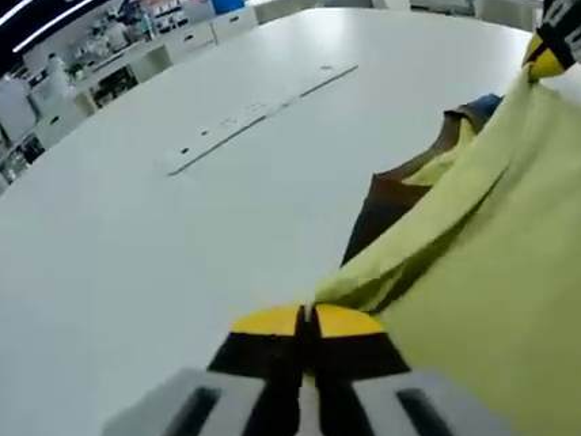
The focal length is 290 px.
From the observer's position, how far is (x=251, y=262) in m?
0.187

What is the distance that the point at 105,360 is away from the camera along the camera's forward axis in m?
0.157

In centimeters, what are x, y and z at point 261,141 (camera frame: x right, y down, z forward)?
(-3.0, -7.6, 28.4)

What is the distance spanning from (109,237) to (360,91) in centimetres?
31.8

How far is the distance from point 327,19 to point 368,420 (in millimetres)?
831

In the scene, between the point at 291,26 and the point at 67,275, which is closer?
the point at 67,275

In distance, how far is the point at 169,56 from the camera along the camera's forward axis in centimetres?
172.4

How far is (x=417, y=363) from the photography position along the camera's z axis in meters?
0.115

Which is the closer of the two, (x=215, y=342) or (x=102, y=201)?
(x=215, y=342)

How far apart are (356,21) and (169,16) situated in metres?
5.508

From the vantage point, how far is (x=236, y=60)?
53.3 centimetres

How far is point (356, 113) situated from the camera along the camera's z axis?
0.277 m

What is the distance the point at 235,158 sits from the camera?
27.7 cm

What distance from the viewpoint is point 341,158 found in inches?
9.23

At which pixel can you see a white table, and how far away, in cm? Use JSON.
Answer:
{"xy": [130, 232], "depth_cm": 24.2}

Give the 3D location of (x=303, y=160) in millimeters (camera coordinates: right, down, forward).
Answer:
(11, -49, 245)

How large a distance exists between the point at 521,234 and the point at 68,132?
2.298 m

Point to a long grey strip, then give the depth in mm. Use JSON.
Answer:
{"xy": [253, 118], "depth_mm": 319}

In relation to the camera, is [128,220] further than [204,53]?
No

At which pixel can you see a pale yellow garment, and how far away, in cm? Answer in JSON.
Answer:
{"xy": [511, 246], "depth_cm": 13.2}
